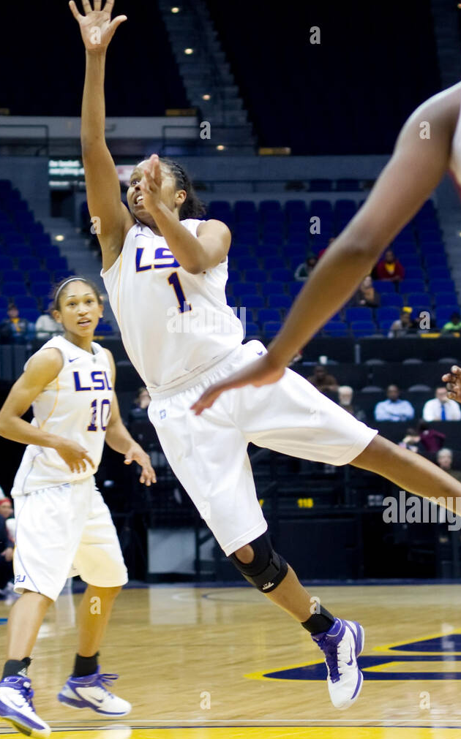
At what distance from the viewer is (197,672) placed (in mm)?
7053

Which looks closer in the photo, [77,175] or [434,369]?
[434,369]

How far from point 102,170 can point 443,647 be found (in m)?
4.63

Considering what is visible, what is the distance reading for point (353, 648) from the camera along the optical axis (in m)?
4.73

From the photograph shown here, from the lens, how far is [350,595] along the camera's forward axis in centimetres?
1253

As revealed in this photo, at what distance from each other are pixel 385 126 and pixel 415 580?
1225cm

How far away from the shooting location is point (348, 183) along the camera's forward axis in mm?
22071

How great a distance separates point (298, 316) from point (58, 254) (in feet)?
61.0

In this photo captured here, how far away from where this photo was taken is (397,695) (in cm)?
577

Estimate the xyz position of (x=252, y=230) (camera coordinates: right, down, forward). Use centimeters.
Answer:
(37, -237, 2094)

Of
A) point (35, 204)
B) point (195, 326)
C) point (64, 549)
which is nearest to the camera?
point (195, 326)

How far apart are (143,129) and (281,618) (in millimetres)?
15162

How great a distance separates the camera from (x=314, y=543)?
14.3 m

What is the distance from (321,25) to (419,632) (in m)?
17.7

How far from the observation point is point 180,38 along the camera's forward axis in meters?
25.4

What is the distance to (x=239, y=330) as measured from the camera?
4731mm

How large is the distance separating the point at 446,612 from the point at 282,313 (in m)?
8.34

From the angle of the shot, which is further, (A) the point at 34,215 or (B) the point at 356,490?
(A) the point at 34,215

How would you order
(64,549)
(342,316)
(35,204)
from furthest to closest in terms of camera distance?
(35,204) → (342,316) → (64,549)

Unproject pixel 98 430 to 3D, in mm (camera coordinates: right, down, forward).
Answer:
(-611, 284, 5692)

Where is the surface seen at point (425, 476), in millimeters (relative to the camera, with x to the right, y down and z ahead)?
(696, 384, 4418)

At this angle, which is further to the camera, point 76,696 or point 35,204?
point 35,204

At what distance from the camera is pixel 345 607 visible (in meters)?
11.1
